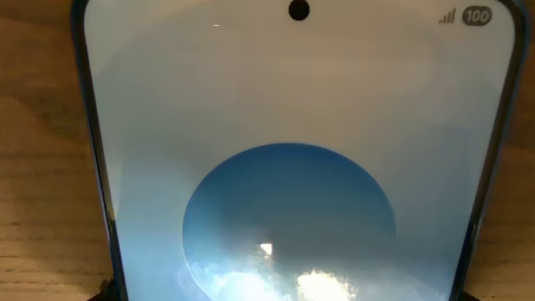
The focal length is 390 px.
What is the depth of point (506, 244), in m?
0.09
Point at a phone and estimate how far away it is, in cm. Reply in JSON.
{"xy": [297, 94], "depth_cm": 6.6}
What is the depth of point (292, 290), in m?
0.08
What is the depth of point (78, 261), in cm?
9.0
